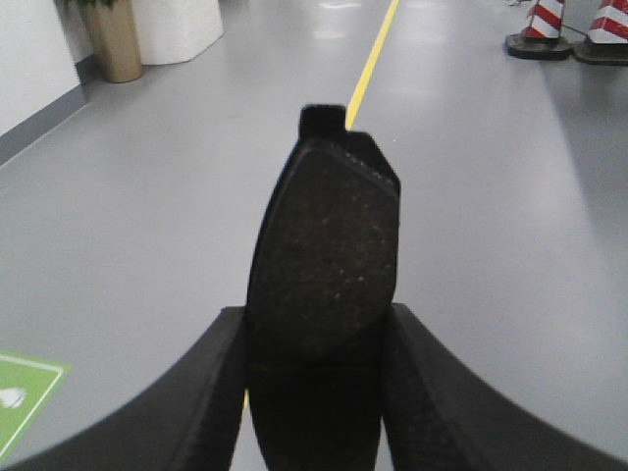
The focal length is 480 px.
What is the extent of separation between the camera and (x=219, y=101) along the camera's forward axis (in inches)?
107.80

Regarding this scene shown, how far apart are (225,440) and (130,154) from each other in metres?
2.373

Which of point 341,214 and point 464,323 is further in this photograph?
point 464,323

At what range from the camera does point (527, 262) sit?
161.6 centimetres

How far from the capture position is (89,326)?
4.754 feet

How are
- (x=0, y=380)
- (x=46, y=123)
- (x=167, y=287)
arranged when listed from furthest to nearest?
(x=46, y=123)
(x=167, y=287)
(x=0, y=380)

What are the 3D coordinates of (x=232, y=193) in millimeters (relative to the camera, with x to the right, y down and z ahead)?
(-333, -107, 1981)

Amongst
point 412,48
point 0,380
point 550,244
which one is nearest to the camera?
point 0,380

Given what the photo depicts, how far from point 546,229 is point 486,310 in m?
0.497

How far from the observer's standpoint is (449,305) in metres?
1.473

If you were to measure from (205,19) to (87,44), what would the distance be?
31.99 inches

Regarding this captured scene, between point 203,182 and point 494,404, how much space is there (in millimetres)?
2052

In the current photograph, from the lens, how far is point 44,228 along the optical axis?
1858 mm

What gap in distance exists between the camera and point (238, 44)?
3.550 metres

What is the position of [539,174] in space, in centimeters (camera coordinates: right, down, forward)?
(94.2, -19.1, 204.1)

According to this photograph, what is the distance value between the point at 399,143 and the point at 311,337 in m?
2.235

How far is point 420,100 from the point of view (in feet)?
8.731

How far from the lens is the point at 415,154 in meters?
2.198

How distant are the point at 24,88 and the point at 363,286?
2712 mm

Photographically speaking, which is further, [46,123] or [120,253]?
[46,123]

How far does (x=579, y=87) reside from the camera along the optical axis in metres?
2.732

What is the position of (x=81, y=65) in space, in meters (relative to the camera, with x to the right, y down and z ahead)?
(-1.412, -0.945, 2.984)

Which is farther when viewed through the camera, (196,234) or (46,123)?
(46,123)
